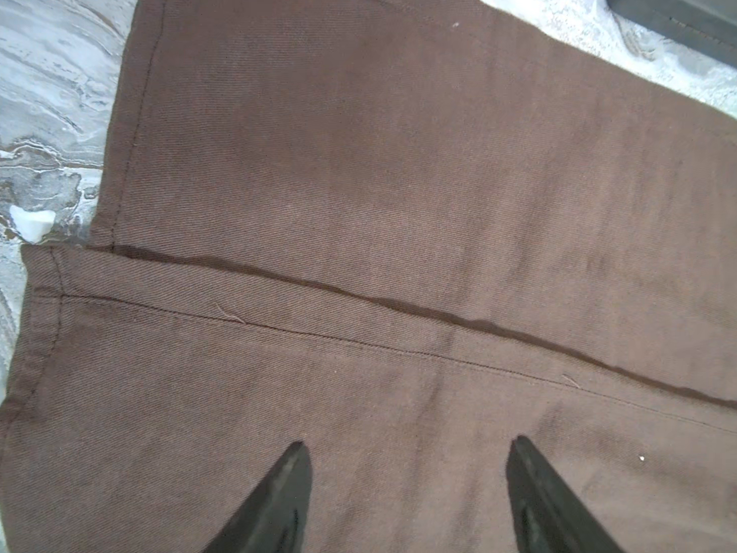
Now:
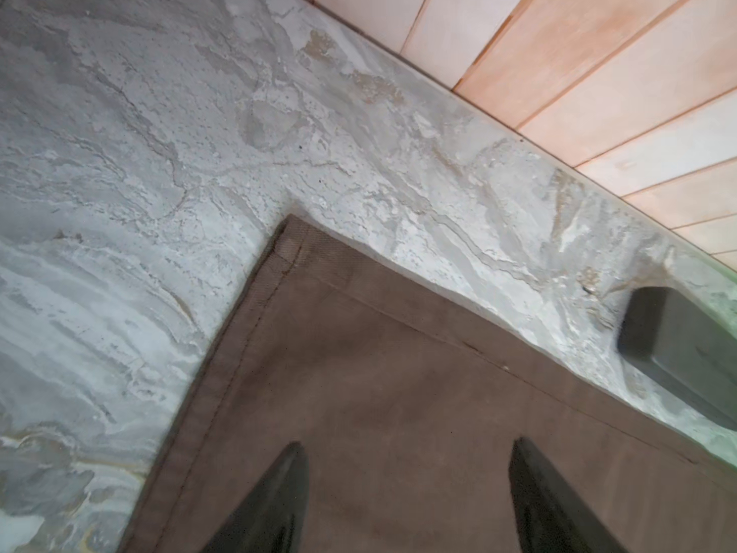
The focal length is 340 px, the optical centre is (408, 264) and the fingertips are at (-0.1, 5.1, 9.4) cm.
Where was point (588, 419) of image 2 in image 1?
[574, 86]
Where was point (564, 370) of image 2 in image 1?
[536, 34]
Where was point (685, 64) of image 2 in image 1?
out of view
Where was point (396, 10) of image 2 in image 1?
out of view
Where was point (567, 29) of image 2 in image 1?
out of view
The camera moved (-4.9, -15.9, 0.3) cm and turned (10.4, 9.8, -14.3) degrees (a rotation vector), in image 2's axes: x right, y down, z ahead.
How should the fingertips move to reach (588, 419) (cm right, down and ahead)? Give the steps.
Match in image 1: (574, 86)
Lens distortion: small, but non-square pixels can throw off triangulation
Depth by eye ~ 27.6 cm
Right of the camera ~ 14.6 cm
Down from the camera ~ 11.8 cm
Offset = (right, down, depth) - fingertips = (14.6, 11.8, 27.6) - (-0.1, 5.1, 9.4) = (14.7, 6.7, 18.2) cm
Would closing now pinch that exact spot? no
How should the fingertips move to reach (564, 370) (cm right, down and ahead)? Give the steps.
Match in image 1: (536, 34)
Lens distortion: small, but non-square pixels can throw off triangulation
Depth by eye ~ 27.0 cm
Right of the camera ~ 12.5 cm
Down from the camera ~ 7.9 cm
Offset = (right, down, depth) - fingertips = (12.5, 7.9, 27.0) - (-0.1, 5.1, 9.4) = (12.6, 2.8, 17.6) cm
Would closing now pinch that exact spot? no
